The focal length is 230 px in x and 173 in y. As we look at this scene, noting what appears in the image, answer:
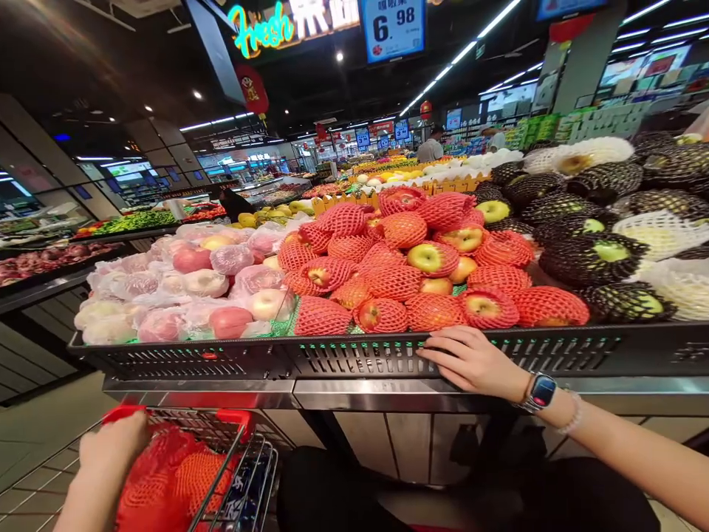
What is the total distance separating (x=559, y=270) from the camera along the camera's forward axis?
0.350m

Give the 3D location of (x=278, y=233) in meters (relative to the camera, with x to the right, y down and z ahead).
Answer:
(-0.215, -0.119, 0.638)

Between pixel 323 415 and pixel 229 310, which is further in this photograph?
pixel 323 415

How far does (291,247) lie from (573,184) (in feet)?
1.814

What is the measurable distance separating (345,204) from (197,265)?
34.9 cm

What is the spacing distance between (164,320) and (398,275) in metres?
0.429

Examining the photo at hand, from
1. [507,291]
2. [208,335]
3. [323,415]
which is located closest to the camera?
[507,291]

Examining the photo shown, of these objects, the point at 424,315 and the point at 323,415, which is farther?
the point at 323,415

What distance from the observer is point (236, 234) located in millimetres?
661

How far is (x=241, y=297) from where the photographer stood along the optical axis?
45.4 centimetres

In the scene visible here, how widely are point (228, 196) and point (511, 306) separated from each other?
10.702 feet

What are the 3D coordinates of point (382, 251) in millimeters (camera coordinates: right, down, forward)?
(46, -32, 413)

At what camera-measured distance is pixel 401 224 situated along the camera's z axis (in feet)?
1.243

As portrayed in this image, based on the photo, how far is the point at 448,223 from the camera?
0.384 metres

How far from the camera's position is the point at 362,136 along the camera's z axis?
2736 millimetres

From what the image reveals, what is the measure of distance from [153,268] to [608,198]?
95.5 centimetres

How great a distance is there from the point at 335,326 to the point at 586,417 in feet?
0.985

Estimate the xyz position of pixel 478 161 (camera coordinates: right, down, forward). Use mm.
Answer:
(1389, -1576, 2794)

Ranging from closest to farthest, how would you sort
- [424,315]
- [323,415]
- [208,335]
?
1. [424,315]
2. [208,335]
3. [323,415]

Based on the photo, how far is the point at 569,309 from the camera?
305mm

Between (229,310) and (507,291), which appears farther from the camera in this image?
(229,310)

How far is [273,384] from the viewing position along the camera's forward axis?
42.3 centimetres

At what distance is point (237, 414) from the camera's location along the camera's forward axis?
0.459 metres
